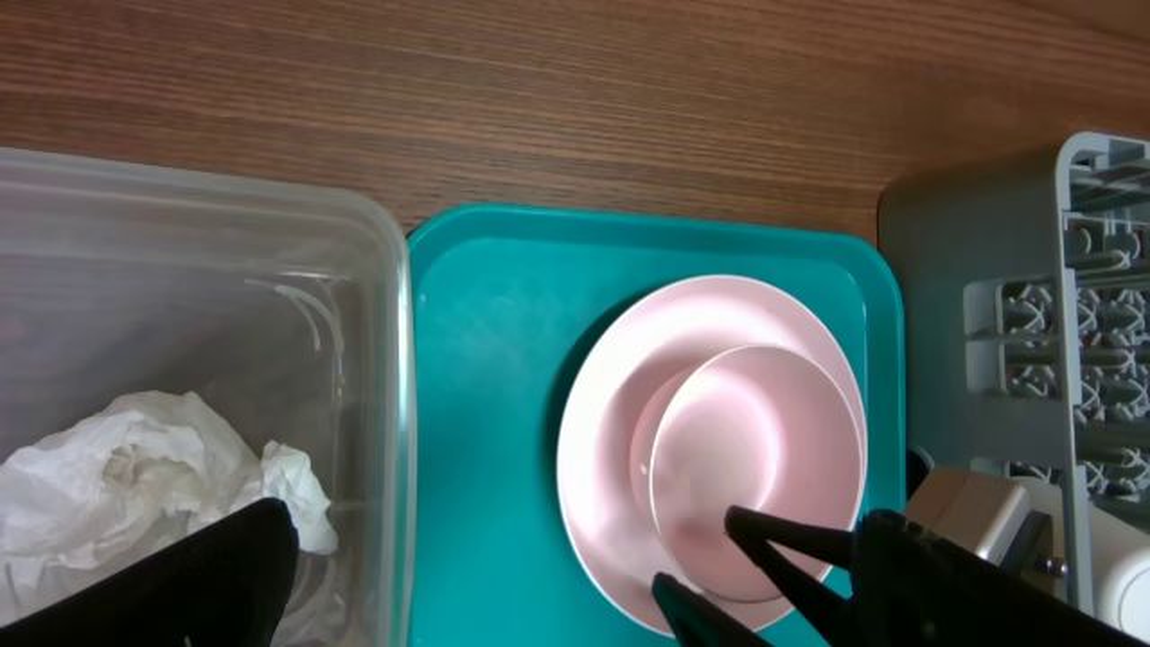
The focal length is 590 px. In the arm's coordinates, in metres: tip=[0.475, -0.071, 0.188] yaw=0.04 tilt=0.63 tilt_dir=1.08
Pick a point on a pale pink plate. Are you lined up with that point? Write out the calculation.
Pale pink plate: pixel (708, 315)
Where the gripper would land if it went straight down: (433, 424)
Offset right in the picture ≈ 0.144 m
Offset up in the picture ≈ 0.056 m
Picture right, in the arm's axes = (cos(yaw), sin(yaw)) = (cos(0.04), sin(0.04)) = (0.999, 0.040)
Picture up, in the arm's axes = (-sin(yaw), cos(yaw)) = (-0.040, 0.999)
Move = offset right × picture right + offset up × picture up = 0.144 × (0.999, 0.040) + 0.056 × (-0.040, 0.999) = (0.142, 0.062) m
Goal = tip + move = (0.475, -0.071) + (0.142, 0.062) = (0.617, -0.009) m
Length of the move = √(0.142² + 0.062²) = 0.155 m
Lined up (within 0.02 m)? 0.155 ≥ 0.02, so no
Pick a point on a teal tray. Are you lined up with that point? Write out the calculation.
Teal tray: pixel (529, 275)
Where the gripper would land if it went straight down: (433, 424)
Offset right in the picture ≈ 0.045 m
Offset up in the picture ≈ 0.073 m
Picture right, in the arm's axes = (cos(yaw), sin(yaw)) = (cos(0.04), sin(0.04)) = (0.999, 0.040)
Picture up, in the arm's axes = (-sin(yaw), cos(yaw)) = (-0.040, 0.999)
Move = offset right × picture right + offset up × picture up = 0.045 × (0.999, 0.040) + 0.073 × (-0.040, 0.999) = (0.042, 0.075) m
Goal = tip + move = (0.475, -0.071) + (0.042, 0.075) = (0.517, 0.004) m
Length of the move = √(0.042² + 0.075²) = 0.086 m
Lined up (within 0.02 m)? 0.086 ≥ 0.02, so no
